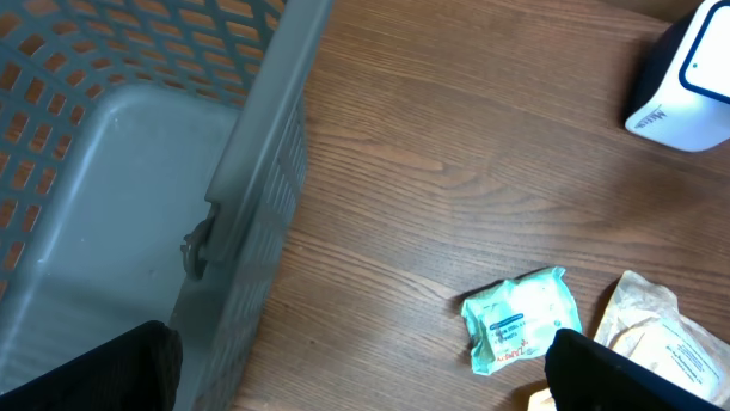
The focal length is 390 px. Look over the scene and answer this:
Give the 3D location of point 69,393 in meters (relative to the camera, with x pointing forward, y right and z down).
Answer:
(0.062, -0.049, 0.031)

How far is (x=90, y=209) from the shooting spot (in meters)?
0.38

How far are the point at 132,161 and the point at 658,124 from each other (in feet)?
1.77

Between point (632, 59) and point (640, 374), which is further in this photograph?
point (632, 59)

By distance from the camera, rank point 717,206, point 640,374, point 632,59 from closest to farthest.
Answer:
point 640,374, point 717,206, point 632,59

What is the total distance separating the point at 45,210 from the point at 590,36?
606 millimetres

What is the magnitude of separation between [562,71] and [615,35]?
8.0 cm

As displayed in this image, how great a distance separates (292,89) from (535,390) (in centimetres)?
37.0

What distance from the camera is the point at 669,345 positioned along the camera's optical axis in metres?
0.35

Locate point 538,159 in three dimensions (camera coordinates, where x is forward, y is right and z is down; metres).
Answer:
(0.420, 0.187, -0.050)

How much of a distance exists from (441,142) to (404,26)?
0.477 ft

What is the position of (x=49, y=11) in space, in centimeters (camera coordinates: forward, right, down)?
(29.8, -24.6, -15.2)

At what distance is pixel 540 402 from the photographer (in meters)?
0.35

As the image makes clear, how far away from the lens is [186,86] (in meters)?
0.38

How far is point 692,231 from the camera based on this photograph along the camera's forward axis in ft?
1.34

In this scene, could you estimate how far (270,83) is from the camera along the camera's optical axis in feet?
0.54

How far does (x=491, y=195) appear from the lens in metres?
0.41

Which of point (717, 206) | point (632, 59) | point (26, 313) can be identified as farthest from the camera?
point (632, 59)

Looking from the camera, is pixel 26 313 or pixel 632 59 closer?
pixel 26 313

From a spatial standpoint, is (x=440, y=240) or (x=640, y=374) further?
(x=440, y=240)

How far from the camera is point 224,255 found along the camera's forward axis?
0.15 meters

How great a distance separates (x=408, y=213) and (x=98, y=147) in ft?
1.07

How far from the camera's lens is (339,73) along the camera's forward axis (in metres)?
0.44
